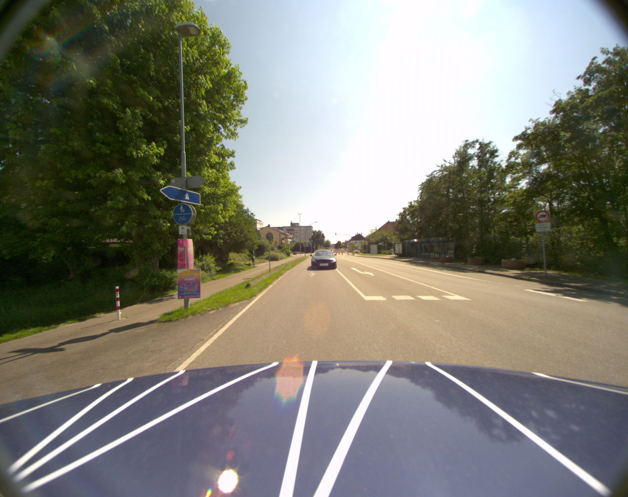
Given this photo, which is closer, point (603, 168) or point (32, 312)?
point (32, 312)

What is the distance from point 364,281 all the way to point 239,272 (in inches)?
514

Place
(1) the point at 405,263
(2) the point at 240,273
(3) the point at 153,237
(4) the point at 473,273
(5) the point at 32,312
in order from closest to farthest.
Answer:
(5) the point at 32,312 → (3) the point at 153,237 → (4) the point at 473,273 → (2) the point at 240,273 → (1) the point at 405,263

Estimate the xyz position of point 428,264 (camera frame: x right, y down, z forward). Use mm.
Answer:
(11169, 1367, 21787)

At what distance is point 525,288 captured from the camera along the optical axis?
9336 mm

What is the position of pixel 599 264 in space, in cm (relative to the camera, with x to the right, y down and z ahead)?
(1509, 73, 1170)

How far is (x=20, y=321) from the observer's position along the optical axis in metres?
6.30

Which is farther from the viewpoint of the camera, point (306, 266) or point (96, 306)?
point (306, 266)

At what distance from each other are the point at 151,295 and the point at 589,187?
70.5ft

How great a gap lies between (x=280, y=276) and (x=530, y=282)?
1268cm

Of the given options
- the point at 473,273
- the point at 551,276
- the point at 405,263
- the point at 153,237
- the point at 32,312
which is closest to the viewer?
the point at 32,312

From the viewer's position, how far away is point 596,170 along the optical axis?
10.9m

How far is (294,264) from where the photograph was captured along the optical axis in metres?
22.3

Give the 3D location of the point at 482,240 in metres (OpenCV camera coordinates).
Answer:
(15.27, -0.98, 20.16)

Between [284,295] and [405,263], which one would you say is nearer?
[284,295]

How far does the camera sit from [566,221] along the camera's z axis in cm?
1216

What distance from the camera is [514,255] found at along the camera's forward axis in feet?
55.4

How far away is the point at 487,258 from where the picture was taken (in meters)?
18.6

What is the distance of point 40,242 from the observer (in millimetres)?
8809

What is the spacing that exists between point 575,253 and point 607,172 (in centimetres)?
507

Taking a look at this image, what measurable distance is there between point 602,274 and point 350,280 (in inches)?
529

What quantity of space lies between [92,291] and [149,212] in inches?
170

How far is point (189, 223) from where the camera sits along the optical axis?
19.8ft
